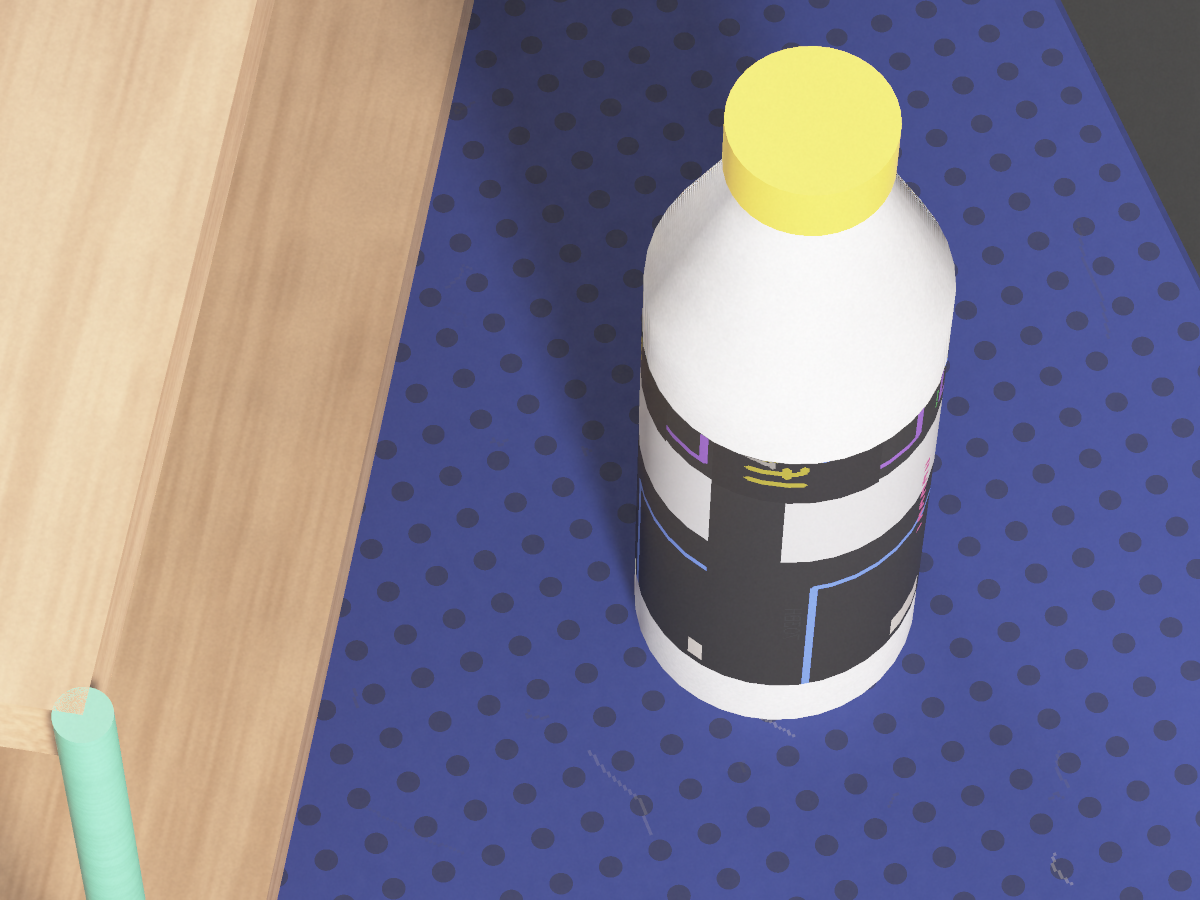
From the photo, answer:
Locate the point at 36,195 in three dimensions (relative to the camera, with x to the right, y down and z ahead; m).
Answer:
(-0.085, -0.038, 0.777)

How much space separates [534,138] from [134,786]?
174mm

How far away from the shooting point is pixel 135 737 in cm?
98.8

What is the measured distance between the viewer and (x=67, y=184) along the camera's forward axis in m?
0.78

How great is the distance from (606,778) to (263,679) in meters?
0.07

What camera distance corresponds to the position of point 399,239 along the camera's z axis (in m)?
1.04

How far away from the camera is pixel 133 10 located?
2.602ft

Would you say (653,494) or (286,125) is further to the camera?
(286,125)

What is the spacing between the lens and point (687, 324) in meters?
0.90

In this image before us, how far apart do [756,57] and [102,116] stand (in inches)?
12.59

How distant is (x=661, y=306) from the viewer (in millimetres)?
908

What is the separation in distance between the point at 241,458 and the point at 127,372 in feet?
0.84

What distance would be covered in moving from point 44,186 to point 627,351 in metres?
0.28

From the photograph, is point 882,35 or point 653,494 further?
point 882,35

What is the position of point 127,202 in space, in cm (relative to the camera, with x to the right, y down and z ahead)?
(-7.1, -3.7, 77.6)

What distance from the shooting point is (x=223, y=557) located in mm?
1007

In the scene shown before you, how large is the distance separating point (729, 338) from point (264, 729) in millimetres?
146

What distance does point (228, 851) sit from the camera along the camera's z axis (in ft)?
3.20

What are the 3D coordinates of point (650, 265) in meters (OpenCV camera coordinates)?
(0.009, -0.033, 0.914)

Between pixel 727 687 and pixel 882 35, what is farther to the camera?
pixel 882 35

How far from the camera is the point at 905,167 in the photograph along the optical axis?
1.07 meters
